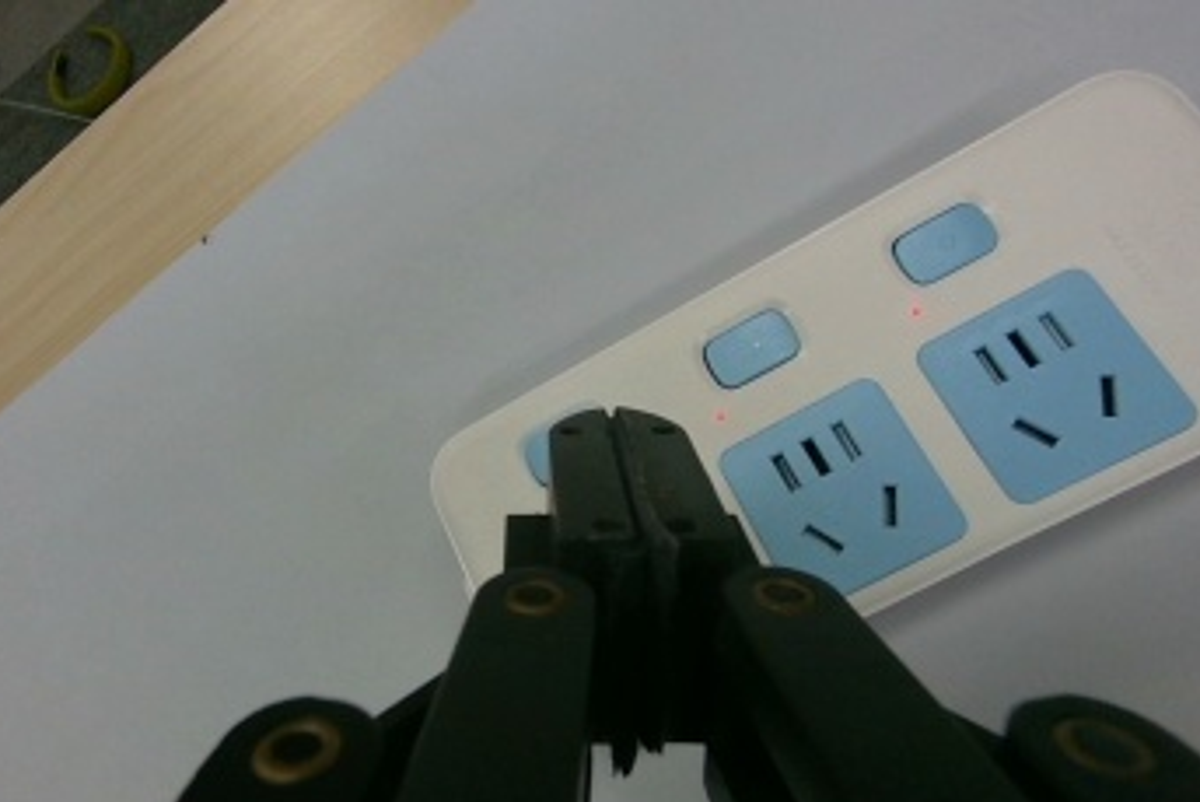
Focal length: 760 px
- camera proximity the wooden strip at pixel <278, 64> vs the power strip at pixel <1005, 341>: power strip
